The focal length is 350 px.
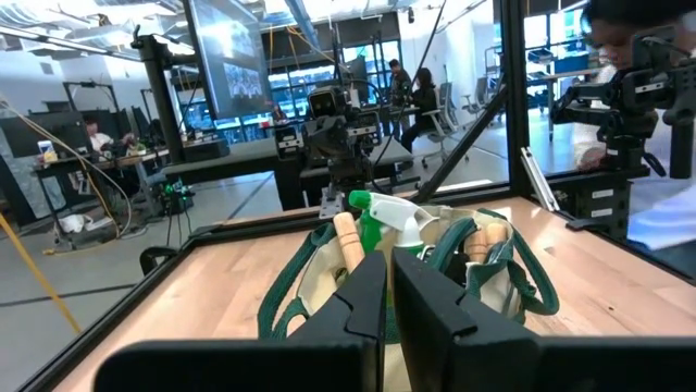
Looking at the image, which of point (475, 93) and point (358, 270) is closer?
point (358, 270)

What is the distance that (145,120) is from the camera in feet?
15.736

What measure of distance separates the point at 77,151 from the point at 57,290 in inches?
65.01

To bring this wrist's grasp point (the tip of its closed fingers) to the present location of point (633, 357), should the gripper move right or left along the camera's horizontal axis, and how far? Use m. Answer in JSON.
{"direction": "right", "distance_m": 0.018}

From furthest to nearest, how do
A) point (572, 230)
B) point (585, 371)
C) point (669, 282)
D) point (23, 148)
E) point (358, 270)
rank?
point (23, 148) → point (572, 230) → point (669, 282) → point (358, 270) → point (585, 371)

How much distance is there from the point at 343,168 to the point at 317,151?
0.172m

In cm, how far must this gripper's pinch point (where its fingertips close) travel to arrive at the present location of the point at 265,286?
46.5

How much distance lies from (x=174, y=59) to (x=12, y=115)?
380.1cm

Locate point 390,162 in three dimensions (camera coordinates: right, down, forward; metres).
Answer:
(0.120, -0.111, 1.063)

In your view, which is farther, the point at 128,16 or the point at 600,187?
the point at 128,16

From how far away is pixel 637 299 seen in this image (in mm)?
372

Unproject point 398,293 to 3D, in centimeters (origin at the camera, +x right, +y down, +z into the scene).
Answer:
(1.3, 2.5, 9.4)

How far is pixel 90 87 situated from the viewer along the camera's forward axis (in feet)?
14.874

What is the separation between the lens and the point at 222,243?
2.497ft

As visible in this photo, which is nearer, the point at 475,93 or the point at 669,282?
the point at 669,282

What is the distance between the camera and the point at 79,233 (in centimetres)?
393.4

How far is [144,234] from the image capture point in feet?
12.926

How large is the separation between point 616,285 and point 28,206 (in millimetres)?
6091

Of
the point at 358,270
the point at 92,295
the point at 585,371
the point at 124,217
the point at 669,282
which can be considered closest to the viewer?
the point at 585,371

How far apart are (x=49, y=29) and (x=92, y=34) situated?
0.452 meters

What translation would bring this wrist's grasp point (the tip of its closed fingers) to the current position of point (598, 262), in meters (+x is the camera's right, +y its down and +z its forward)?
(0.312, 0.063, 0.344)

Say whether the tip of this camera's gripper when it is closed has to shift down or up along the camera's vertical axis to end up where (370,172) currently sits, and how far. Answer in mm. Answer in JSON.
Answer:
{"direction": "up", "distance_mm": 77}

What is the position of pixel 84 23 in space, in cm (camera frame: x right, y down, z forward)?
(-342.5, -226.0, 447.3)

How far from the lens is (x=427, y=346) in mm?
71

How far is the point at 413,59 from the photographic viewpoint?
4557 mm

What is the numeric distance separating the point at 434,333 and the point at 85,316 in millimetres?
3007

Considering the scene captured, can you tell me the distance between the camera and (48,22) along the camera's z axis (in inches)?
169.16
